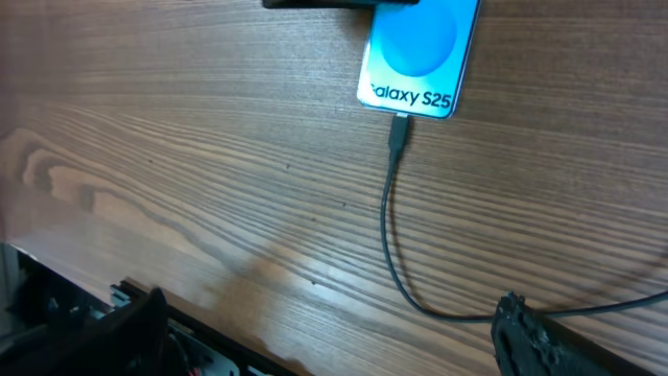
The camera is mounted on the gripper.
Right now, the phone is 197 mm from the gripper tips.
